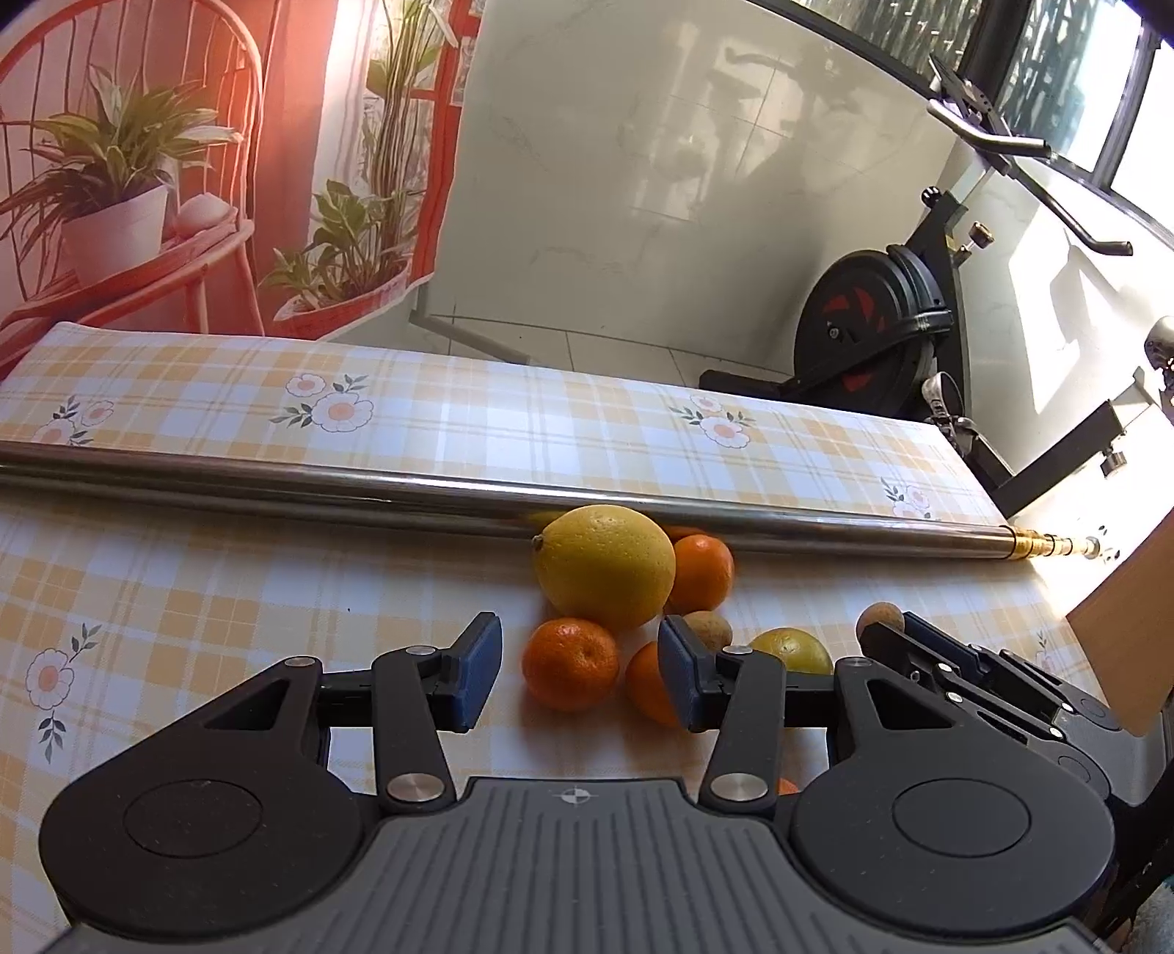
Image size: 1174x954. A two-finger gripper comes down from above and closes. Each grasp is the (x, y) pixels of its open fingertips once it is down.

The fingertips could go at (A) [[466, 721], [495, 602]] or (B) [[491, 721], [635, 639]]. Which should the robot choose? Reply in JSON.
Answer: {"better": "B", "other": "misses"}

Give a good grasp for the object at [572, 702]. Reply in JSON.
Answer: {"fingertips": [[500, 644], [630, 707]]}

